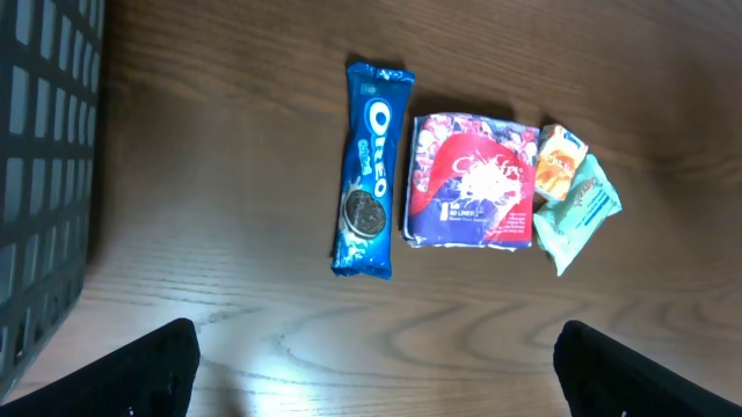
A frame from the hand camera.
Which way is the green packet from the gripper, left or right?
Right.

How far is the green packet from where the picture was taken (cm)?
~41.6 cm.

